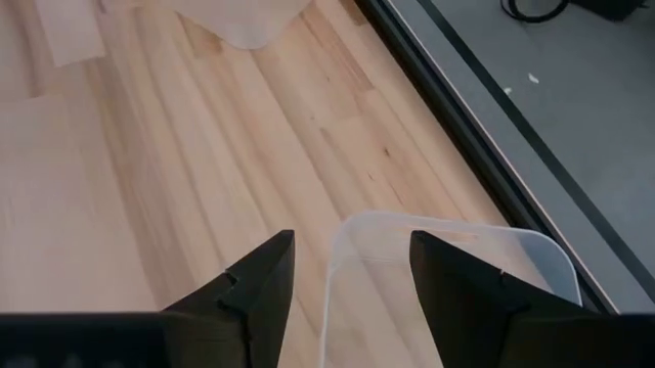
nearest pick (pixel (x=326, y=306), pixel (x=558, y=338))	pixel (x=558, y=338)
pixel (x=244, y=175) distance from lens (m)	0.267
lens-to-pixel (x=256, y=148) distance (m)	0.278
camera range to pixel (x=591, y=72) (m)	1.497
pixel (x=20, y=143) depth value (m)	0.253
